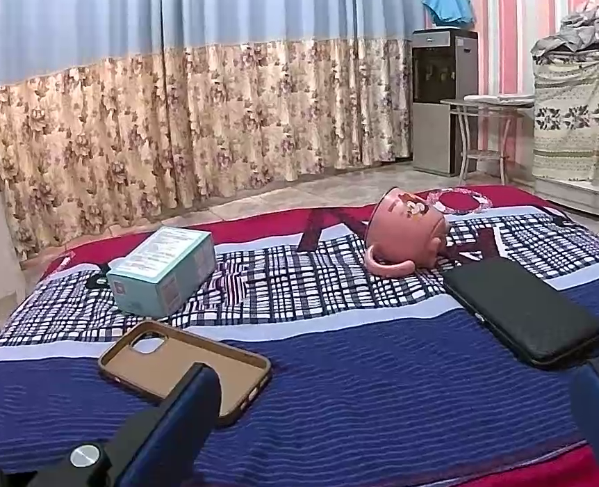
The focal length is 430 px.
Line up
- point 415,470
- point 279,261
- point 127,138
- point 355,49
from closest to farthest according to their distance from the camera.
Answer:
point 415,470 < point 279,261 < point 127,138 < point 355,49

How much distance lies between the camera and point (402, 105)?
2.98 metres

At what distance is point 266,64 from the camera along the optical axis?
8.124 ft

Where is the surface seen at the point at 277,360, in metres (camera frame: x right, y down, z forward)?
(-0.019, 0.091, 0.332)

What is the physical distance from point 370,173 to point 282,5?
1303 millimetres

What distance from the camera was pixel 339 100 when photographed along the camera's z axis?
277.5cm

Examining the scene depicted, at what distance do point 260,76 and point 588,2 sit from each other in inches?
80.21

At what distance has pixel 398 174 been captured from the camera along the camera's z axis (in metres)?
2.86

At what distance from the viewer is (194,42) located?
220.0 cm

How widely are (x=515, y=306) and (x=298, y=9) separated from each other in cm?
261.0

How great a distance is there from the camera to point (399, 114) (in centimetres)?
298.7

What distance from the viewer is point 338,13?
100.76 inches

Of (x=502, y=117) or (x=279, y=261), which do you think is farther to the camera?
(x=502, y=117)

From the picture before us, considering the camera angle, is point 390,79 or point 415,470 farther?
point 390,79

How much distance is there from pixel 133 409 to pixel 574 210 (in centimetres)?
222.1

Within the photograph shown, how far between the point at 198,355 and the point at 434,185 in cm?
242.5

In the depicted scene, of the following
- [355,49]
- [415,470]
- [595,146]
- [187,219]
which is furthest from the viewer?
[355,49]

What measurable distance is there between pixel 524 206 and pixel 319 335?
1.186ft

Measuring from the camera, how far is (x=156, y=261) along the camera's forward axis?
1.375 ft

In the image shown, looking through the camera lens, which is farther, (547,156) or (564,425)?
(547,156)

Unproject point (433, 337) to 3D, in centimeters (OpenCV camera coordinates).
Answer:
(10.7, 7.7, 33.0)

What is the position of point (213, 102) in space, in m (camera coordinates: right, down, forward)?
(-0.526, -0.807, 2.391)

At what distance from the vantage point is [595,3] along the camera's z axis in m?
1.75
